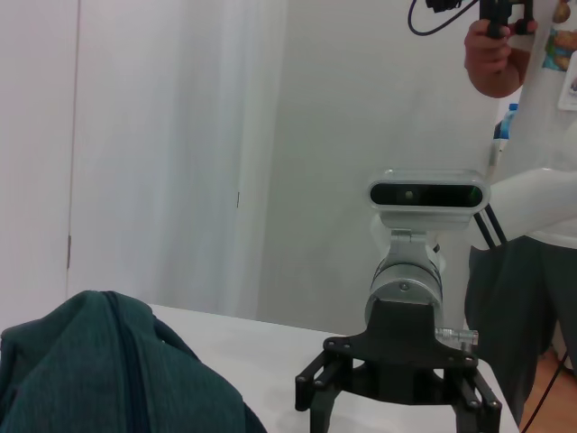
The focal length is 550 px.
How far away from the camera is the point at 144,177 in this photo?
902 mm

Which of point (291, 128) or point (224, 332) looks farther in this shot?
point (291, 128)

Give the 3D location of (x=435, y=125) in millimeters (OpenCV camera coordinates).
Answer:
(491, -302, 1780)

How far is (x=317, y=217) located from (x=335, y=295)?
277mm

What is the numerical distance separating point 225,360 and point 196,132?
1.703 feet

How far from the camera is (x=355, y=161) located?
1.826m

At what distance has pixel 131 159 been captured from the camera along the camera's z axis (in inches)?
33.36

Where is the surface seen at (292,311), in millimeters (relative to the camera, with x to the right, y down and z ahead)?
(34, 324, 1919)

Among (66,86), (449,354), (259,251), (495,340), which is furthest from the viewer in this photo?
(259,251)

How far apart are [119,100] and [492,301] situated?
2.619 feet

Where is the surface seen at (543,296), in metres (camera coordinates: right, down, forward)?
(0.482, 0.143, 1.026)

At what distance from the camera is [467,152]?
178.4 centimetres

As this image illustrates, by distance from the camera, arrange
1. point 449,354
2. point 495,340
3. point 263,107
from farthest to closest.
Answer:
point 263,107
point 495,340
point 449,354

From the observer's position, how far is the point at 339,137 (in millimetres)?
1822

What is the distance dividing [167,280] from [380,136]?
100.1cm

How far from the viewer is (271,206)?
1.884 meters

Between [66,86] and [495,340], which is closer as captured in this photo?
[66,86]

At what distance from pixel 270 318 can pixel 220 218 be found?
70.6cm

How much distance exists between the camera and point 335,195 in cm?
184.9

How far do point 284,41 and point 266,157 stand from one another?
386 millimetres

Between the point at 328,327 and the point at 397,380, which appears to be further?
the point at 328,327

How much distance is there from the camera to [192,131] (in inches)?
42.51

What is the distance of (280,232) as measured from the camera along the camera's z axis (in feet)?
6.207
